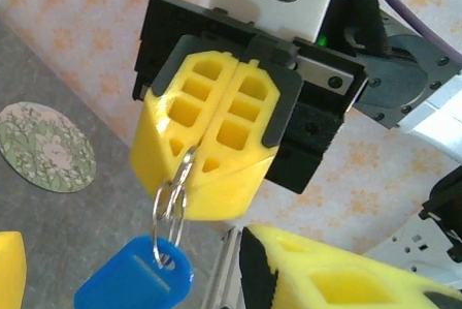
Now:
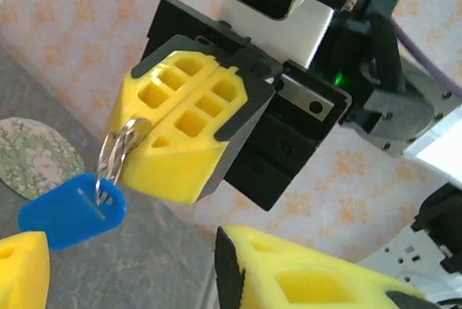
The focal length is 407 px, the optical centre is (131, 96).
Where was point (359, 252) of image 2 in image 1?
[368, 242]
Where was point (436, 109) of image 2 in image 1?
moved
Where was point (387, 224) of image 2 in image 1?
[398, 217]
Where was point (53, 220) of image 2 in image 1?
moved
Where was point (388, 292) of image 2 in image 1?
on the gripper
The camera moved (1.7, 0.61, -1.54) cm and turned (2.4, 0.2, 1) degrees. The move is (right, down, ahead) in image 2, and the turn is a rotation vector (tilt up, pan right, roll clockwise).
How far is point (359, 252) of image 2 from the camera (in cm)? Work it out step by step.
In image 1: (368, 242)
Lens distortion: small
Corrected for the turn = (368, 242) rotated by (-2.4, -0.2, -1) degrees = (373, 257)
Parallax in x = 373 − 359 = 14 px
Pixels from centre = 373 − 131 = 242 px
Depth = (focal length × move right − pixels from centre × move ahead) / parallax = (407 × 1.7 − 242 × (-1.54)) / 14 = (691.9 − (-372.68)) / 14 = 1064.58 / 14 = 76.0 cm
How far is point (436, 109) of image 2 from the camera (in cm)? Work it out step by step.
In image 1: it moved, so can't triangulate
Depth by eye ≈ 27.4 cm
